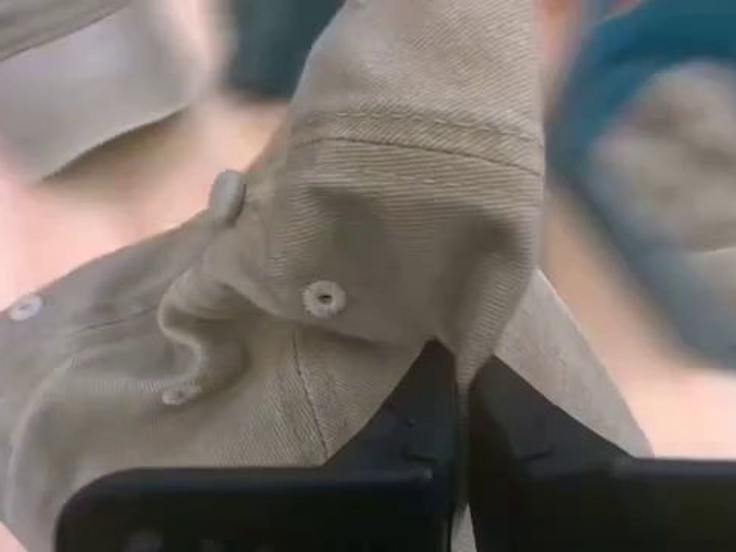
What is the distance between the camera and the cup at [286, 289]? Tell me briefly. No cup in view, so I can't say.
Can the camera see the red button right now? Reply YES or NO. NO
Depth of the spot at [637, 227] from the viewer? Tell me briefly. 26.2 cm.
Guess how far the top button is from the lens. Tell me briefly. Roughly 14.1 cm from the viewpoint.
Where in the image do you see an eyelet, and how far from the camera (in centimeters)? [325, 296], 11.7 cm
